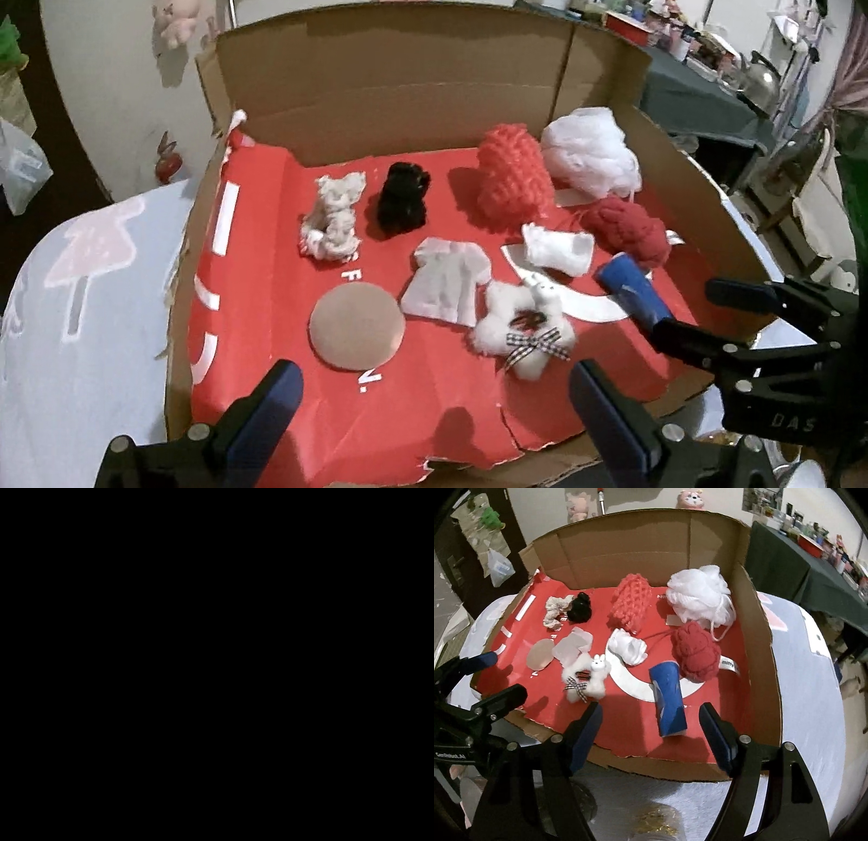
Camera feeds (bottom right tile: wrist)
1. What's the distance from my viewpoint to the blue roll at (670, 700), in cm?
~15.4 centimetres
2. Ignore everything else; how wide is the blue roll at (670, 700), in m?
~0.028 metres
